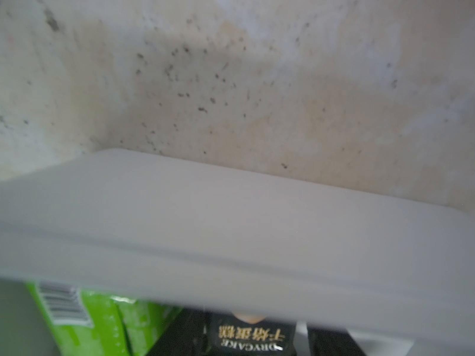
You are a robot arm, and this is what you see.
**Question:** For the next grasp on the green packet @ 99,324, shift left or shift right?
**Answer:** Left.

